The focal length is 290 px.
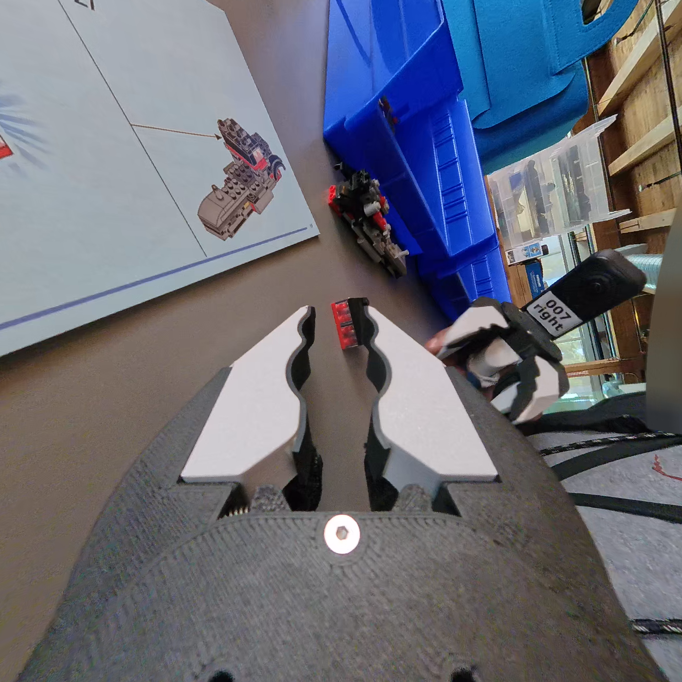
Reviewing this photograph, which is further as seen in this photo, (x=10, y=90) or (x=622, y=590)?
(x=622, y=590)

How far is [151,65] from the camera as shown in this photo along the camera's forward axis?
11.5 cm

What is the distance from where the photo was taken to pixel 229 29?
0.160 meters

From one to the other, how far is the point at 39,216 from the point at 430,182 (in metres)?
0.423

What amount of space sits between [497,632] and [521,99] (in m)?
0.648

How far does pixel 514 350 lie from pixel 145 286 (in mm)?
285

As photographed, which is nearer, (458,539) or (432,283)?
(458,539)

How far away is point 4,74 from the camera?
0.252 feet

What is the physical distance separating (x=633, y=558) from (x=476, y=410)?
26.0cm

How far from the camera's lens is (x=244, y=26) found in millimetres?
174

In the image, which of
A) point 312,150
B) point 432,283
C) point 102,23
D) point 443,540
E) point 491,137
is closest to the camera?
point 443,540

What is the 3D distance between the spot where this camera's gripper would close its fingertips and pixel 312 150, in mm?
145

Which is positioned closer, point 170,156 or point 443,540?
point 443,540

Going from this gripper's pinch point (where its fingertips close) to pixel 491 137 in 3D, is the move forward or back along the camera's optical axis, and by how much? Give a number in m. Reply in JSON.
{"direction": "forward", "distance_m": 0.344}

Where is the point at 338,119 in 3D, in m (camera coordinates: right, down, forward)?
(-0.002, -0.172, 0.222)

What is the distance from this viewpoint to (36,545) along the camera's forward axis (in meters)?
0.066

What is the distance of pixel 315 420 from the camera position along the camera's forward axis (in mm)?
159

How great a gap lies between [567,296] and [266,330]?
27.5 cm

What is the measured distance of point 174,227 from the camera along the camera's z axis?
0.109 meters

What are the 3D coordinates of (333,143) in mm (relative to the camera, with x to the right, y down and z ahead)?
(-6, -164, 237)

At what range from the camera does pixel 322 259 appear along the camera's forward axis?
19.8 centimetres

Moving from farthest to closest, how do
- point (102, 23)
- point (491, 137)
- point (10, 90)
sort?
point (491, 137) > point (102, 23) > point (10, 90)

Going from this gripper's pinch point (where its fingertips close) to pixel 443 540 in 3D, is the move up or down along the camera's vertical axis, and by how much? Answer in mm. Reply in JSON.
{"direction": "down", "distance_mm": 51}

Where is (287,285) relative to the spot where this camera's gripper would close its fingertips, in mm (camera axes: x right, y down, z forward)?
(-30, -15, 9)

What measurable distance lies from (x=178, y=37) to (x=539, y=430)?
1.576 ft

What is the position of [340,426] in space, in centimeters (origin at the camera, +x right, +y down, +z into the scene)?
(0.0, 5.3, 17.8)

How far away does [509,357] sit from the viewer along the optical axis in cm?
26.5
